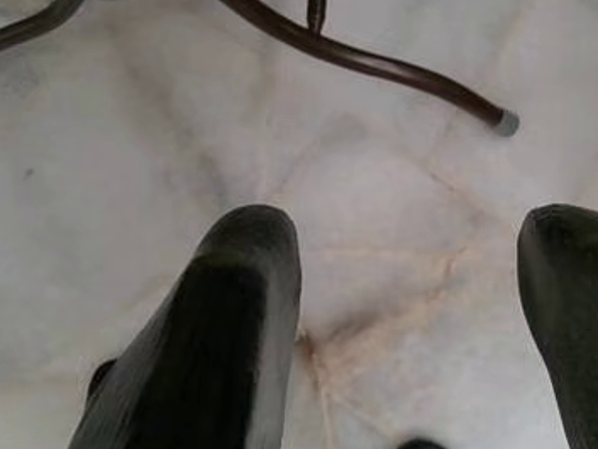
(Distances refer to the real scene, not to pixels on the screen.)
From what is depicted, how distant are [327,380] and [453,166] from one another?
255 mm

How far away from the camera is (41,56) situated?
827 millimetres

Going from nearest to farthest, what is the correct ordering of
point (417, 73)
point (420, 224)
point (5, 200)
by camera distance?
point (417, 73), point (420, 224), point (5, 200)

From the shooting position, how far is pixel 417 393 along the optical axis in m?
0.67

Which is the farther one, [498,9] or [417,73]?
[498,9]

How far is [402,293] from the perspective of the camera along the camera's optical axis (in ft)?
2.27

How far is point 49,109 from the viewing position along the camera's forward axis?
0.80m

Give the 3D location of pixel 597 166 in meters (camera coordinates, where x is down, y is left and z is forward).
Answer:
(-0.060, -0.311, 0.699)

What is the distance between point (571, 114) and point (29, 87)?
624 millimetres

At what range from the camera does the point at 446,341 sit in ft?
2.21

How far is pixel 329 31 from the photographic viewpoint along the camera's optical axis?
0.77 meters

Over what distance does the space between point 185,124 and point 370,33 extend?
23.4 centimetres

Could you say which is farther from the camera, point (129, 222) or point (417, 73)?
point (129, 222)

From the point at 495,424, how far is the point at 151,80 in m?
0.52

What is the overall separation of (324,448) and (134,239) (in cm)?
29.3

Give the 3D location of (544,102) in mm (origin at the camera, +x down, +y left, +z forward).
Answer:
(-131, -265, 721)

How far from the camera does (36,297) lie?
745 millimetres

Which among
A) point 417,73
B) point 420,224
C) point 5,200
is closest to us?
point 417,73

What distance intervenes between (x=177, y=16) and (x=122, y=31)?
68 millimetres

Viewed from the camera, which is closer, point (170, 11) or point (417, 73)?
point (417, 73)

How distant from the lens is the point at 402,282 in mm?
694

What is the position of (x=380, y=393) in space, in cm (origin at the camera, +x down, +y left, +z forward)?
(16.5, -8.0, 67.1)

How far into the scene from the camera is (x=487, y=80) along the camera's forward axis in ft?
2.41
